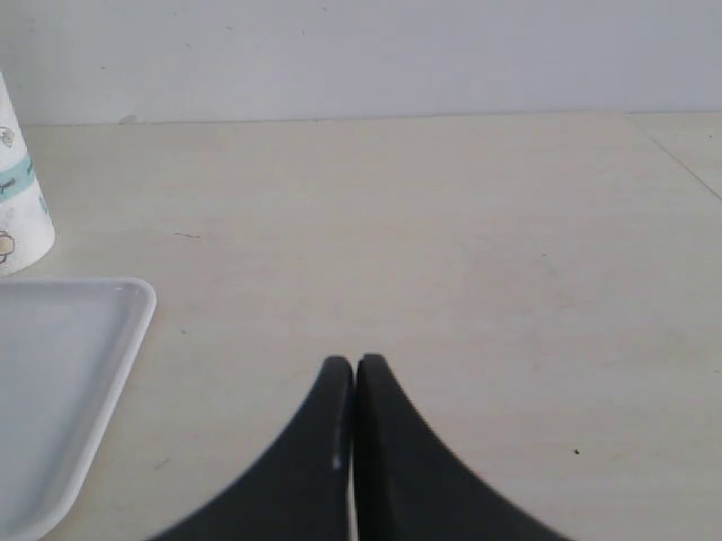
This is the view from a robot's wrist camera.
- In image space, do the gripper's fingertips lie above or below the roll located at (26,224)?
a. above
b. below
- b
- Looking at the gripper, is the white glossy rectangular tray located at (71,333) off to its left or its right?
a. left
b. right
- a
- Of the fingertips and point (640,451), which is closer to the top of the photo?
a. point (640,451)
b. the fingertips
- b
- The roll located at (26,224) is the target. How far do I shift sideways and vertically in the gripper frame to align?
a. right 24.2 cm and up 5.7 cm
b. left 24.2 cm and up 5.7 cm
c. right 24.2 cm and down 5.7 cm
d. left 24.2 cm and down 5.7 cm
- d
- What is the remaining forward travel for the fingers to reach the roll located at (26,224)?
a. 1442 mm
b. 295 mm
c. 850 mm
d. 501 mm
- b
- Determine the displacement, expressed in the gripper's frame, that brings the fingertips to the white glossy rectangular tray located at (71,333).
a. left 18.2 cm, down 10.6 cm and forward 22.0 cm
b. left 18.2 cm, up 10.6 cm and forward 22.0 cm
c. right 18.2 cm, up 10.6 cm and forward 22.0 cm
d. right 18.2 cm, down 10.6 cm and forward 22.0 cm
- a
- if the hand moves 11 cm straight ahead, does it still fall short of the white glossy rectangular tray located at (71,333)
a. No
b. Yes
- b
